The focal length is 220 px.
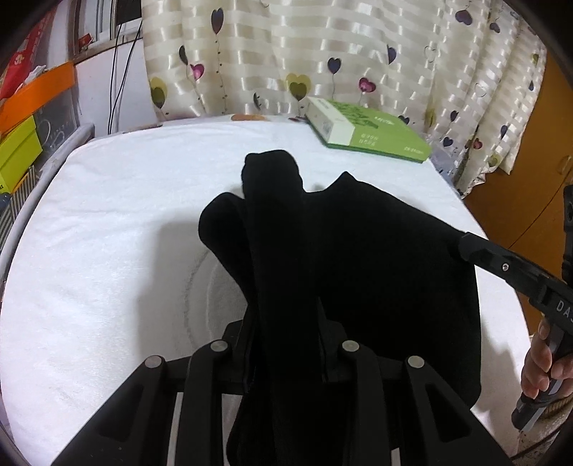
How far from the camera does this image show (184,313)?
146 millimetres

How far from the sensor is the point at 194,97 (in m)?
0.335

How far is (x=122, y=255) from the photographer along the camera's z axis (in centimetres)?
16.2

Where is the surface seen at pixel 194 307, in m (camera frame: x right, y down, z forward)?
(-0.066, 0.046, 0.151)

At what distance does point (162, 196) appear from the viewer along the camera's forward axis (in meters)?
0.210

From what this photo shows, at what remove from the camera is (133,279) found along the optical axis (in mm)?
153

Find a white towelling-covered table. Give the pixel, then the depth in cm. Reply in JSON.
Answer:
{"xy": [107, 251], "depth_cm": 16.1}

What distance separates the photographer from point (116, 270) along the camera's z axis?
15.3 cm

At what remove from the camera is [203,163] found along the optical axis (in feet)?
0.824

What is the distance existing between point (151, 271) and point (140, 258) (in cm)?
1.9

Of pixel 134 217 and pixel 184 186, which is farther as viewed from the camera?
pixel 184 186

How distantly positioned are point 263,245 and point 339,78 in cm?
53.6

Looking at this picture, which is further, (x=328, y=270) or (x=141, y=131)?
(x=141, y=131)

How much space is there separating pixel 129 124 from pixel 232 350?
64.0cm

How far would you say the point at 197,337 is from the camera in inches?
5.44

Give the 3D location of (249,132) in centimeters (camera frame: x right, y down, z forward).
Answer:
(-5.3, -18.2, 31.5)

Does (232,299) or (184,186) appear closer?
(232,299)

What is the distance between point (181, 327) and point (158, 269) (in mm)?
55
